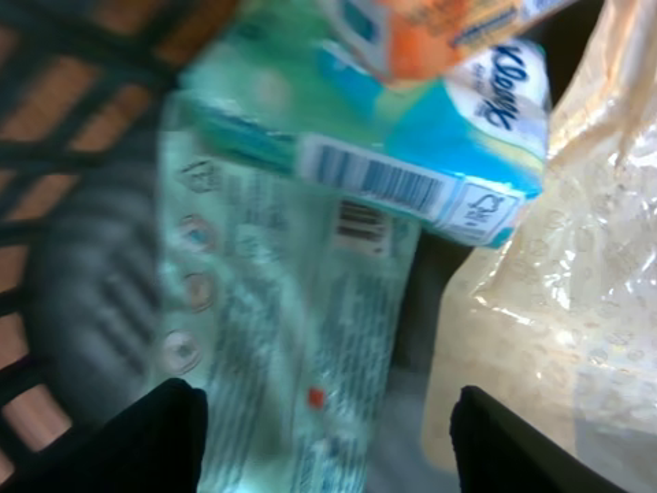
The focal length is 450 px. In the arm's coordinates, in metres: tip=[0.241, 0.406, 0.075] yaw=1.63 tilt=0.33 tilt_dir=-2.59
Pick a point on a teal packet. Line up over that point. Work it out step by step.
Teal packet: pixel (285, 264)
Going straight down, the gripper lands at: (338, 350)
Offset right in the image ≈ -0.016 m
Offset up in the image ≈ 0.023 m
Image right, in the arm's axes = (cos(yaw), sin(yaw)) = (cos(1.63), sin(1.63)) = (-0.059, 0.998)
Image up, in the arm's axes = (-sin(yaw), cos(yaw)) = (-0.998, -0.059)
Move = offset right × image right + offset up × image up = -0.016 × (-0.059, 0.998) + 0.023 × (-0.998, -0.059) = (-0.022, -0.017) m
Target = tip + move = (0.241, 0.406) + (-0.022, -0.017) = (0.219, 0.389) m
Length of the move = √((-0.022)² + (-0.017)²) = 0.028 m
Lined up to begin with (within 0.02 m)? 0.028 ≥ 0.02, so no
